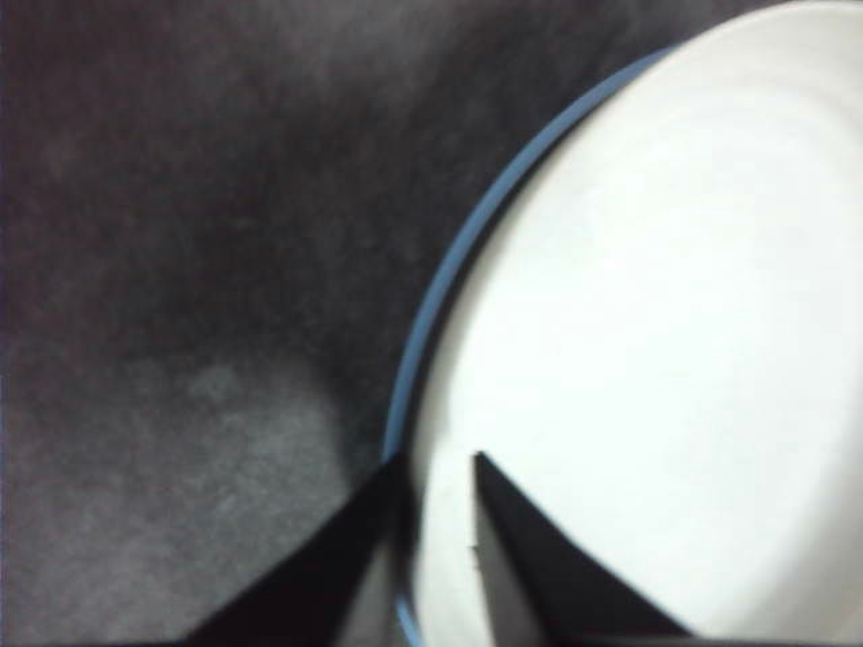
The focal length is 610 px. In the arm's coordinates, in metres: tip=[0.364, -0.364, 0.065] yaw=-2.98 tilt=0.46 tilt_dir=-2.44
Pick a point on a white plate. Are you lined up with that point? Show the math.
White plate: at (646, 337)
Spot straight below the gripper: (428, 455)
Gap right in the image ≈ 0.064 m
Gap up in the image ≈ 0.021 m
Image right, in the arm's axes = (cos(yaw), sin(yaw)) = (cos(-2.98), sin(-2.98)) = (-0.987, -0.161)
Image up, in the arm's axes = (-sin(yaw), cos(yaw)) = (0.161, -0.987)
Move = gap right × image right + gap up × image up = 0.064 × (-0.987, -0.161) + 0.021 × (0.161, -0.987) = (-0.060, -0.031) m
New position = tip + move = (0.364, -0.364) + (-0.060, -0.031) = (0.304, -0.395) m
Length of the move = √((-0.060)² + (-0.031)²) = 0.068 m
Lined up (within 0.02 m)? 0.068 ≥ 0.02, so no
